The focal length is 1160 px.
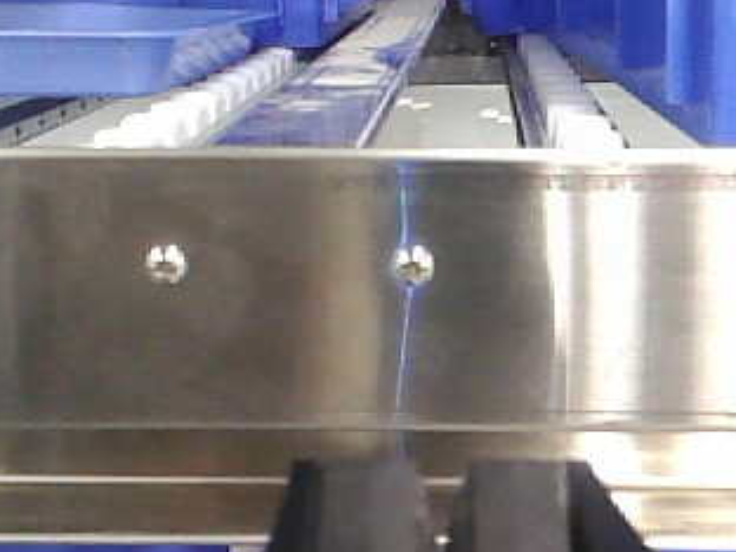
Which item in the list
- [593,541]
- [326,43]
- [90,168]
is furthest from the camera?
[326,43]

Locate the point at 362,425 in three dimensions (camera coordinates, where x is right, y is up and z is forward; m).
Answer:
(-0.001, -0.037, 0.287)

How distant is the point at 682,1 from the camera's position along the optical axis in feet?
1.272

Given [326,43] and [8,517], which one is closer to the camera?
[8,517]

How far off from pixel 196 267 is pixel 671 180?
11.4 centimetres

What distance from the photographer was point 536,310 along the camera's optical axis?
27.5 centimetres

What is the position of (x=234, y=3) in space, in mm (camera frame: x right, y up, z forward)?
(-83, 171, 728)

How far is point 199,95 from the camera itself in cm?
50.0

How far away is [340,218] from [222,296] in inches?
1.37

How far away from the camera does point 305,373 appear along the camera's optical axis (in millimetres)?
285

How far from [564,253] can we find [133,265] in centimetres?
10.3

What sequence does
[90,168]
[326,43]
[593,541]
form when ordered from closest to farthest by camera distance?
1. [593,541]
2. [90,168]
3. [326,43]

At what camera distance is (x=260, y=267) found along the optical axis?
28.0 cm

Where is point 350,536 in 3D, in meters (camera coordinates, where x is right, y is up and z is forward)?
(-0.001, -0.022, 0.099)

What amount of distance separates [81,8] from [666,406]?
545 mm

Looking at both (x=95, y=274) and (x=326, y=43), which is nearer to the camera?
(x=95, y=274)

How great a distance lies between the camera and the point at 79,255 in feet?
0.926

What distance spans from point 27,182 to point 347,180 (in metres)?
0.075

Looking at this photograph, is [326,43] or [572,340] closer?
[572,340]

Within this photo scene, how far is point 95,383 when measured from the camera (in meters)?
0.291

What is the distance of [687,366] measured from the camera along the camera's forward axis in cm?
27.6

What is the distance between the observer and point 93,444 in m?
0.297
